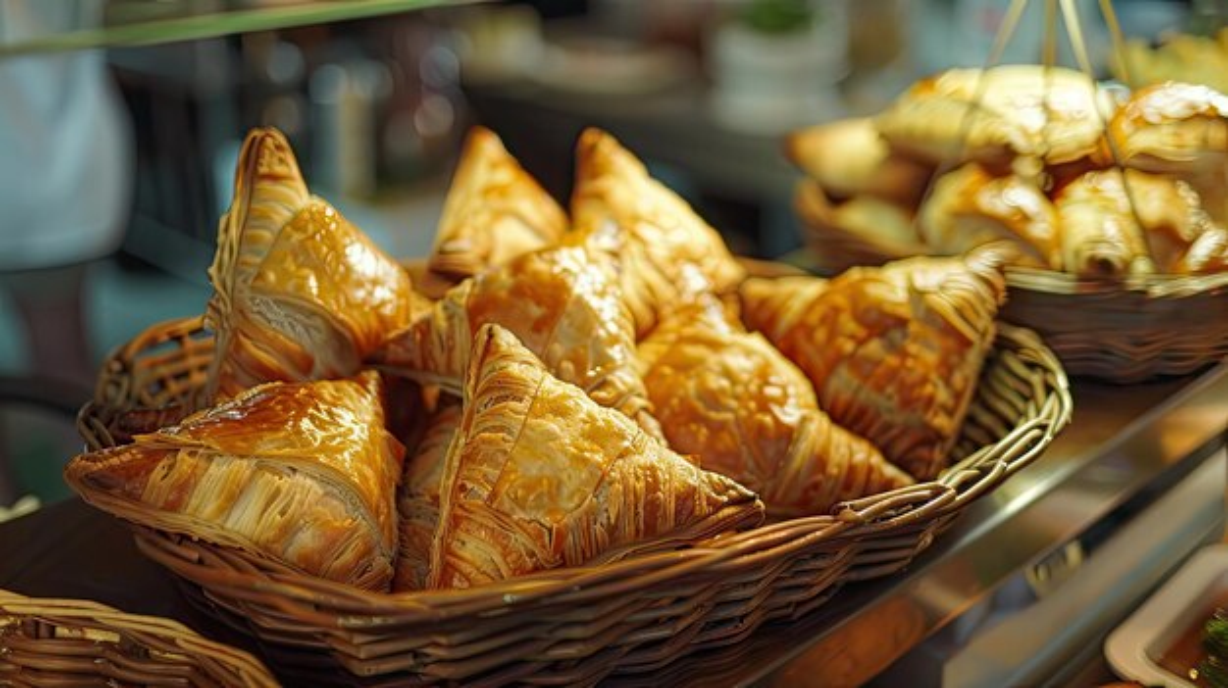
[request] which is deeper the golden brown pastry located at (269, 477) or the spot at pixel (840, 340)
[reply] The spot at pixel (840, 340).
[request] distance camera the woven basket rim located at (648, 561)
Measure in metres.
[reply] 0.689 metres.
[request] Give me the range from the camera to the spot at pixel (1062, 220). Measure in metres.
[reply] 1.001 metres.
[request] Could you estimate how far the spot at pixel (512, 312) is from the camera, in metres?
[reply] 0.823 metres.
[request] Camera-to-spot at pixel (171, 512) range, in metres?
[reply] 0.697 metres.
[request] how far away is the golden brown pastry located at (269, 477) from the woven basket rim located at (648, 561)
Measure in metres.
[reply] 0.138 metres.
